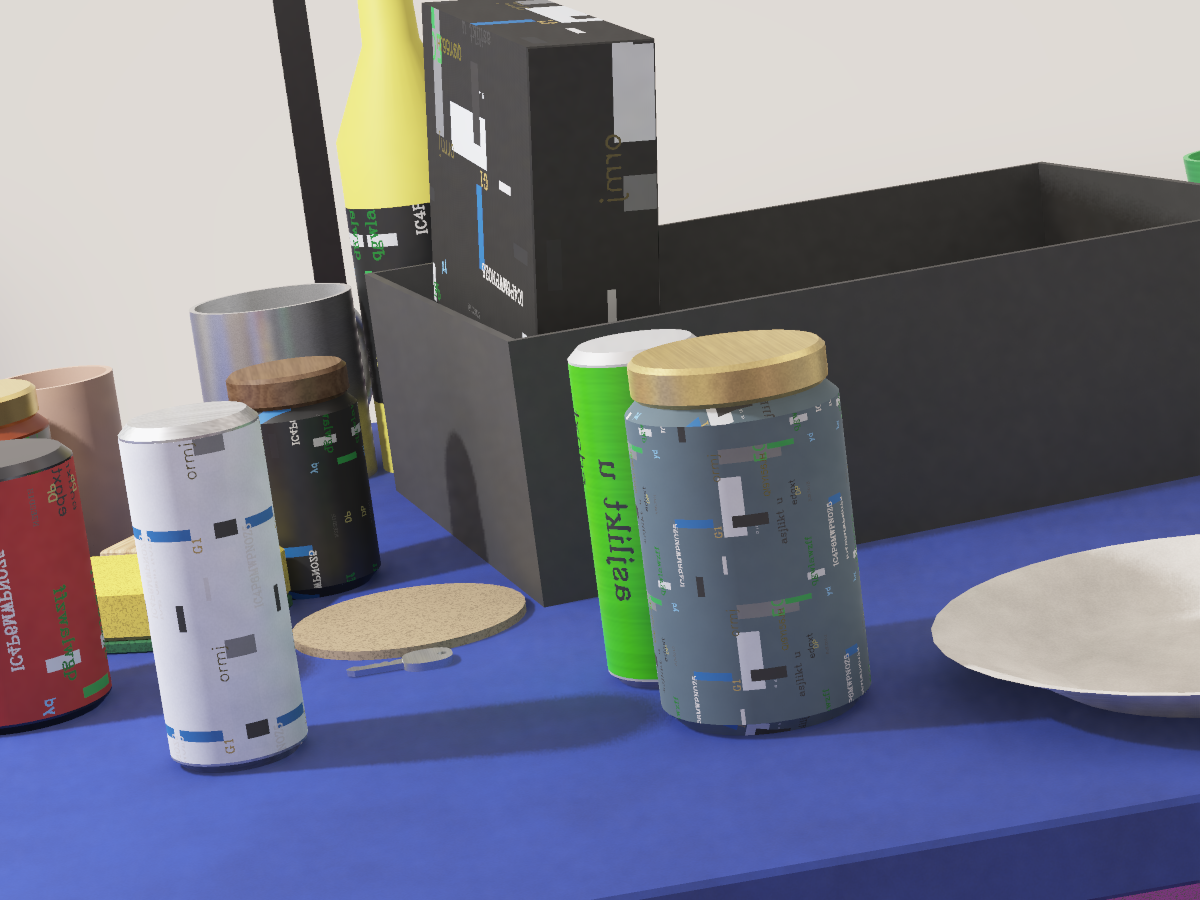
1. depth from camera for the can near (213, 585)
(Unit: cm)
101.8 centimetres
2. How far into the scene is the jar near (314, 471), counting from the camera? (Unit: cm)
126.8 centimetres
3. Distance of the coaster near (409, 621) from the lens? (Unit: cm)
120.5 centimetres
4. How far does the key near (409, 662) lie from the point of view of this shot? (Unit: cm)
114.2 centimetres
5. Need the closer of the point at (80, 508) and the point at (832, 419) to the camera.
The point at (832, 419)
